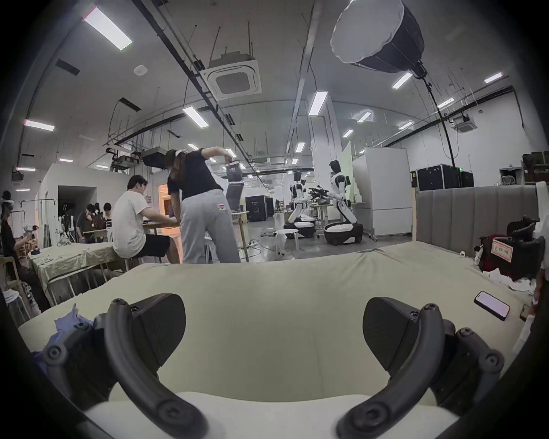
I need the actual distance from the spot at (275,146) to the spot at (344,226), not the on-screen one.
Options: 23 feet | 13 feet
23 feet
Judging by depth only, is the spot at (275,146) nearer to the viewer than the spot at (359,211)?
Options: Yes | No
No
I'm trying to figure out if the spot at (346,285) or the spot at (370,156) is closer to the camera. Which?
Options: the spot at (346,285) | the spot at (370,156)
the spot at (346,285)
Would the spot at (344,226) be more than 20 feet from the camera in this shot?
Options: Yes | No
No
